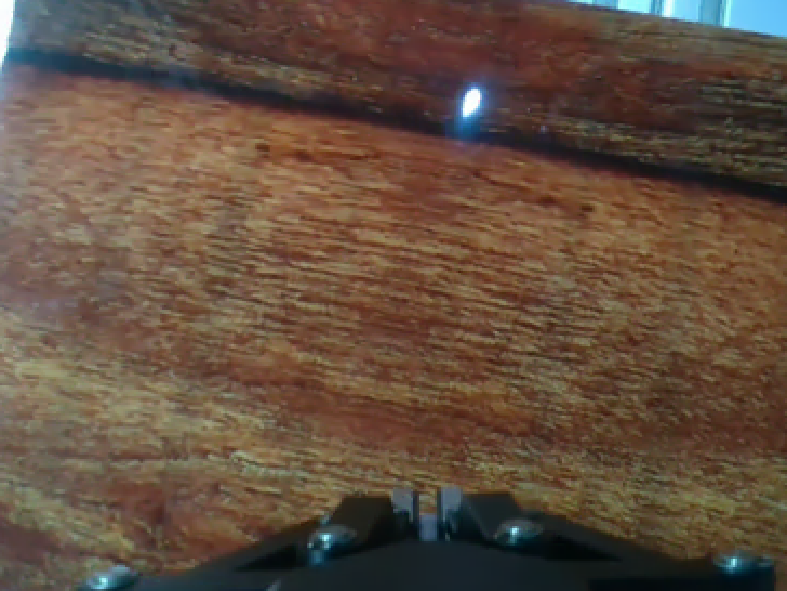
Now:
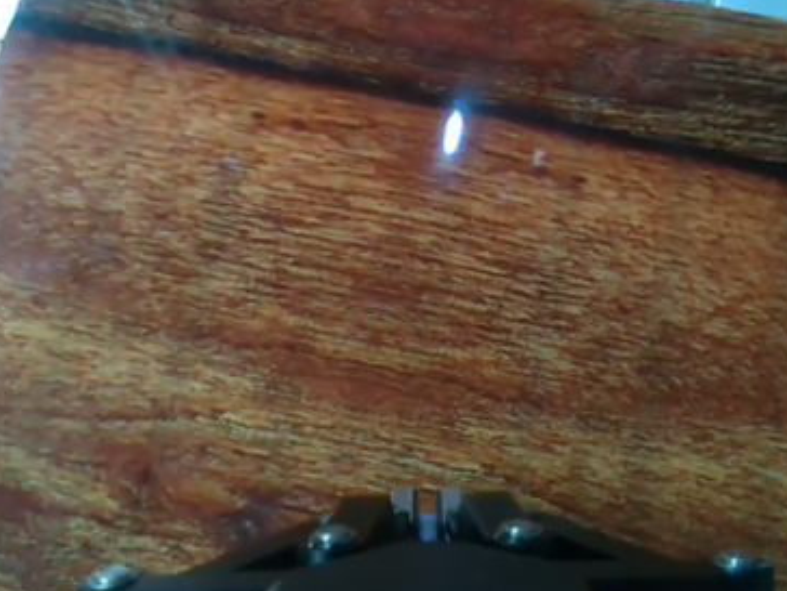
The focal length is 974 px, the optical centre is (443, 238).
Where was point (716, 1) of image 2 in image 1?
[725, 22]
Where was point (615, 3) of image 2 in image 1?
[621, 25]
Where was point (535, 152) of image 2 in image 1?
[541, 181]
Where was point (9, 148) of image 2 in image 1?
[14, 185]
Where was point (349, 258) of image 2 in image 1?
[356, 292]
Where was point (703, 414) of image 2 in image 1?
[714, 447]
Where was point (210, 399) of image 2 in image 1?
[222, 437]
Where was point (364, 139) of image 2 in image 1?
[369, 170]
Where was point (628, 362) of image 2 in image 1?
[637, 395]
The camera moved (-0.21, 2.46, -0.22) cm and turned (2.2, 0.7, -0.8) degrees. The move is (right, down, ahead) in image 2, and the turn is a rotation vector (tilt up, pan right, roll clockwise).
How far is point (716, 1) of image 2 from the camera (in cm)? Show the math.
Match in image 1: (725, 22)
Lens distortion: small
With the camera's turn undone = (725, 22) rotated by (-2.2, -0.7, 0.8) degrees = (713, 65)
Shift in y = 65 - 1 = 64 px
Pixels from centre = 65 - 238 = -173 px
Depth = (focal length · move down - pixels from centre · move ahead) / shift = (974 · 2.46 - (-173) · (-0.22)) / 64 = (2396.04 - 38.06) / 64 = 2357.98 / 64 = 36.8 cm
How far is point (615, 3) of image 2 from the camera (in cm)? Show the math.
Match in image 1: (621, 25)
Lens distortion: small
With the camera's turn undone = (621, 25) rotated by (-2.2, -0.7, 0.8) degrees = (610, 67)
Shift in y = 67 - 3 = 64 px
Pixels from centre = 67 - 238 = -171 px
Depth = (focal length · move down - pixels from centre · move ahead) / shift = (974 · 2.46 - (-171) · (-0.22)) / 64 = (2396.04 - 37.62) / 64 = 2358.42 / 64 = 36.9 cm
